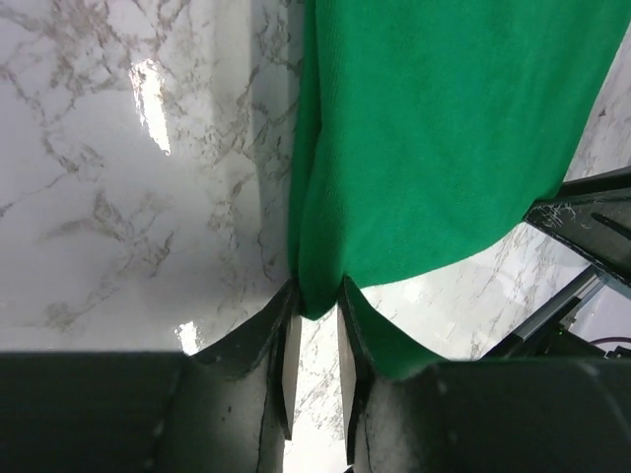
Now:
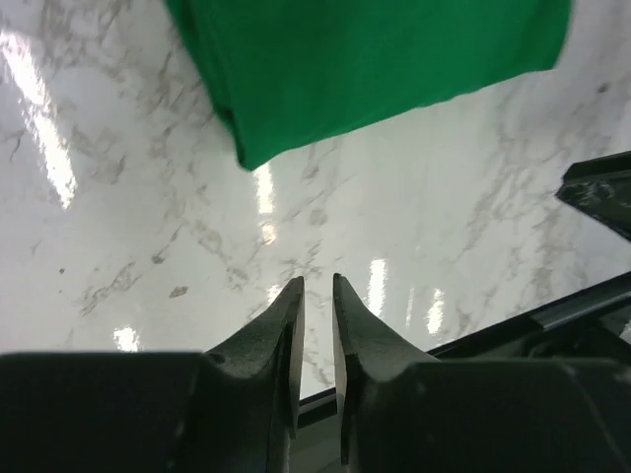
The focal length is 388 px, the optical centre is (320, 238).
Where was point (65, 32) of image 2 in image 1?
[101, 24]
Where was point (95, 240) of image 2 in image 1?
hidden
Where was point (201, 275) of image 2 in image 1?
hidden
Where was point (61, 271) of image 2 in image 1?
hidden
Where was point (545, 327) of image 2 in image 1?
[524, 338]
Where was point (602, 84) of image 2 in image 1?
[602, 109]
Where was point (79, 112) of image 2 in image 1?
[110, 168]
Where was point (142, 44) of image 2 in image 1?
[222, 53]
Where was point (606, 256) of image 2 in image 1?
[570, 265]
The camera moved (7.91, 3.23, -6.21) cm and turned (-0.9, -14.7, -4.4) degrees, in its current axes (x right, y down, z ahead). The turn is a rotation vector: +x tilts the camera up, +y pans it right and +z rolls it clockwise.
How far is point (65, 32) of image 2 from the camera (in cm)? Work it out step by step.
Same point in image 1: (101, 24)
Lens distortion: small
With the camera's turn undone = (101, 24) rotated by (0.9, 14.7, 4.4) degrees = (232, 26)
Disparity in x = 232 - 65 = 167 px
Pixels from centre = 232 - 320 = -88 px
Depth = (focal length * move right - pixels from centre * move ahead) / disparity = (388 * 7.91 - (-88) * (-6.21)) / 167 = (3069.08 - 546.48) / 167 = 2522.6 / 167 = 15.1 cm
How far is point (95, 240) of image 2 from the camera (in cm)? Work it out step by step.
Same point in image 1: hidden, so can't triangulate
Depth ~ 19.1 cm
